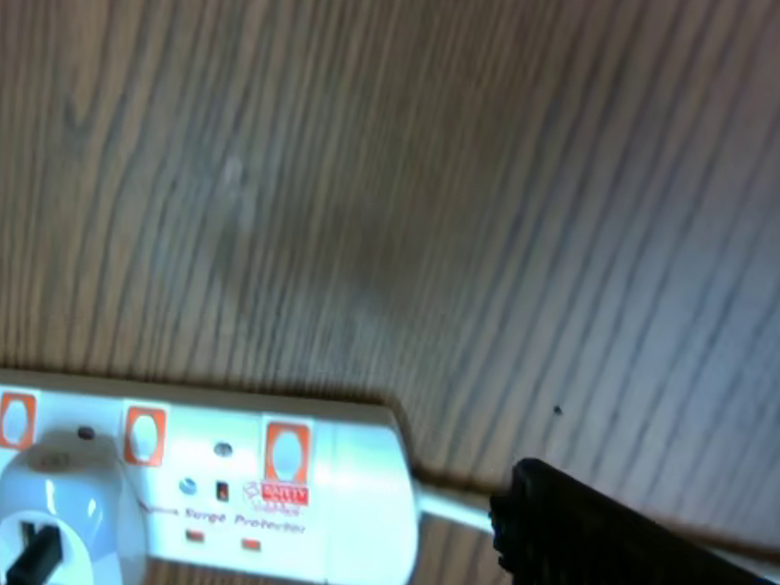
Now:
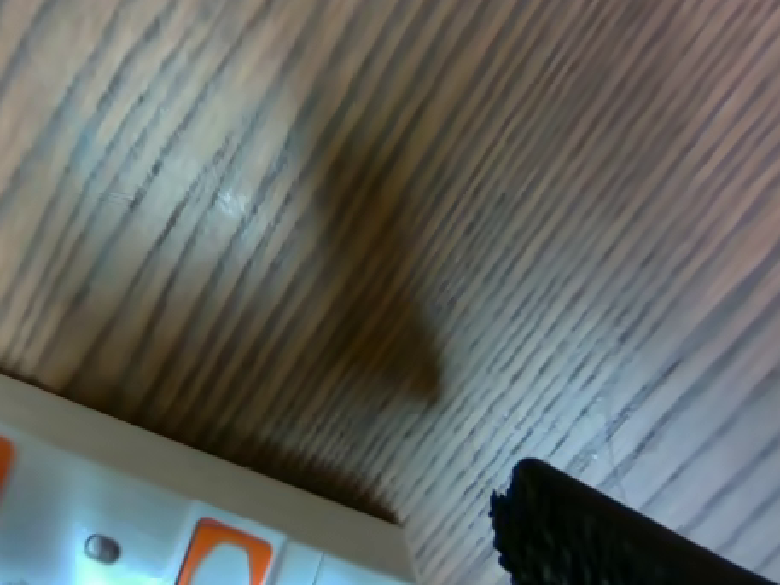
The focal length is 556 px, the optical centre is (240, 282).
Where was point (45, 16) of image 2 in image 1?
[120, 195]
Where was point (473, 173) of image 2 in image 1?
[353, 205]
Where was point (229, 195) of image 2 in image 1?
[235, 254]
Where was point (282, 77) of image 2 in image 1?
[242, 189]
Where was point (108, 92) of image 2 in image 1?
[161, 222]
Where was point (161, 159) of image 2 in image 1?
[196, 246]
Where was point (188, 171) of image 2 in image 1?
[211, 248]
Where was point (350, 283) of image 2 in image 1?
[311, 280]
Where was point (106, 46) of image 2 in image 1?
[153, 201]
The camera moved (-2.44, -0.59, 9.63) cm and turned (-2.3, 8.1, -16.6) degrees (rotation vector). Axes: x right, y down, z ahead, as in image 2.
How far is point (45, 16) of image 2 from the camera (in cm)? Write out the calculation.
Same point in image 1: (120, 195)
Lens distortion: small
Without the rotation = (120, 195) rotated by (2.3, -8.1, 16.6) degrees = (70, 125)
Disparity in y = 125 - 16 = 109 px
Pixels from centre = 125 - 282 = -157 px
Depth = (focal length * move down - pixels from centre * move ahead) / disparity = (556 * (-0.59) - (-157) * 9.63) / 109 = (-328.04 - (-1511.91)) / 109 = 1183.87 / 109 = 10.9 cm
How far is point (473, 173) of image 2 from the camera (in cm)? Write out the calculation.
Same point in image 1: (353, 205)
Lens distortion: small
Without the rotation = (353, 205) rotated by (2.3, -8.1, 16.6) degrees = (294, 208)
Disparity in x = 294 - 473 = -179 px
Pixels from centre = 294 - 240 = 54 px
Depth = (focal length * move right - pixels from centre * move ahead) / disparity = (556 * (-2.44) - 54 * 9.63) / (-179) = (-1356.64 - 520.02) / (-179) = -1876.66 / (-179) = 10.5 cm
